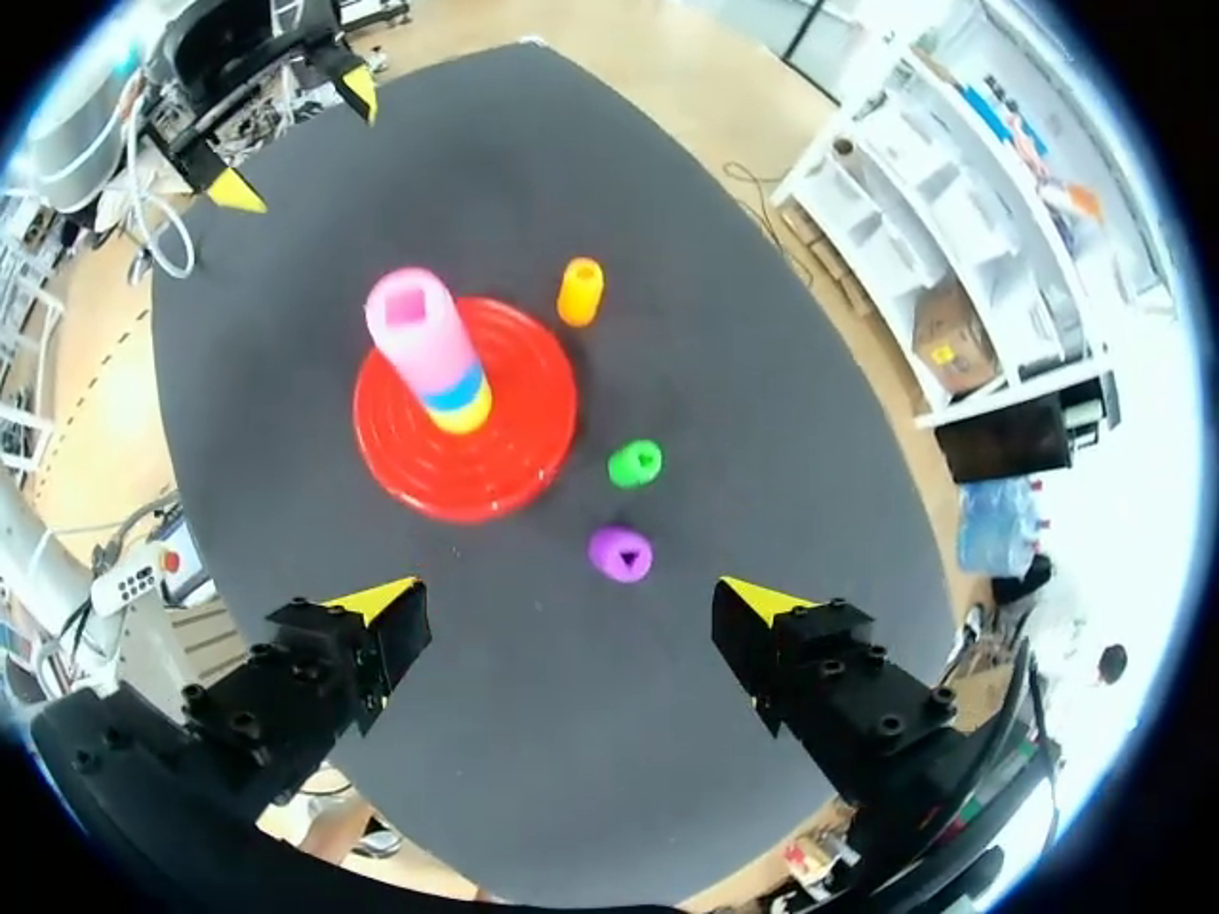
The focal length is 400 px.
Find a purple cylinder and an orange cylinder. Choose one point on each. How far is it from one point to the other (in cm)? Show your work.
Purple cylinder: at (619, 553), depth ≈ 24.9 cm
Orange cylinder: at (581, 286), depth ≈ 27.5 cm
Offset across the image ≈ 18.4 cm
Depth offset = 27.5 − 24.9 = 2.6 cm
Distance = √(offset across the image² + depth offset²) = √(18.4² + 2.6²) = 18.6 cm
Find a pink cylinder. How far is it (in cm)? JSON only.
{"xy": [416, 328], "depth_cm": 13.7}
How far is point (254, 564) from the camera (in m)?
0.252
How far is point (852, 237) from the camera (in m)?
1.126
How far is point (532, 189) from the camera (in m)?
0.342
